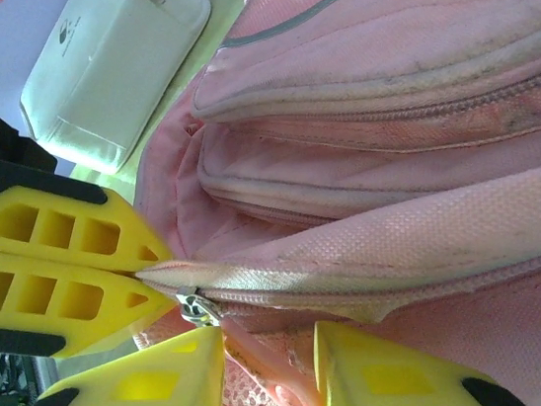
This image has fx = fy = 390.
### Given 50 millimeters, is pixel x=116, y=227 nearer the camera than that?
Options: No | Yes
No

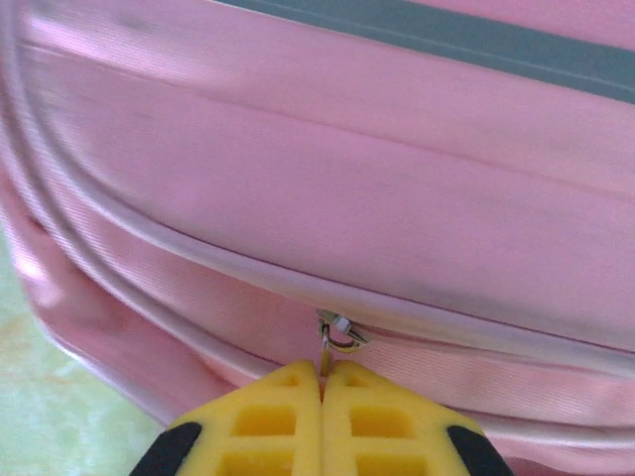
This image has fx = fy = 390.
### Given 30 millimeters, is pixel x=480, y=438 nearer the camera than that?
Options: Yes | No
No

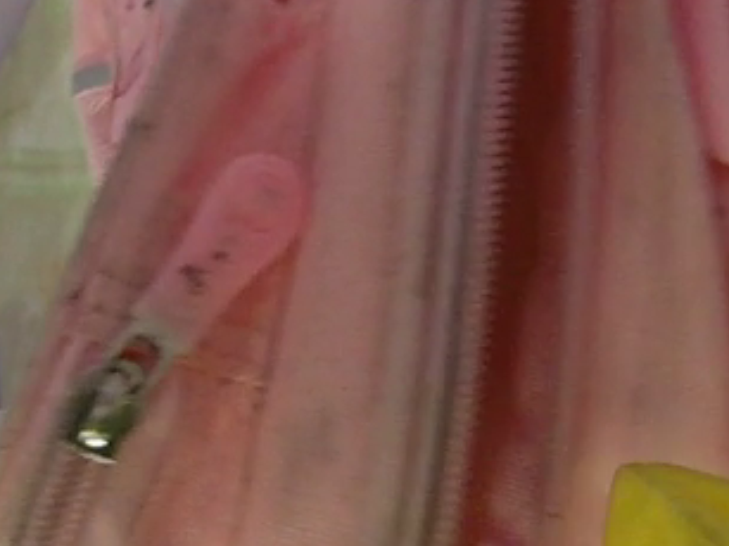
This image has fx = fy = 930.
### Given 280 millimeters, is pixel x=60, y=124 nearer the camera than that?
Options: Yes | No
No

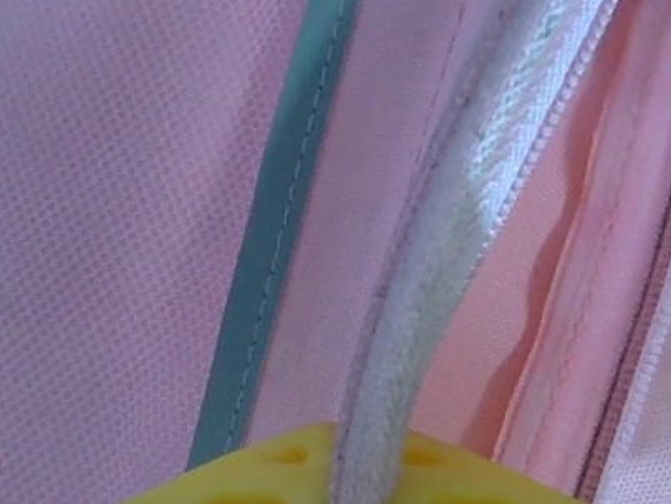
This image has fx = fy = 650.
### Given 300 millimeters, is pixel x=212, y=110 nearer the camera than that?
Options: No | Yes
Yes

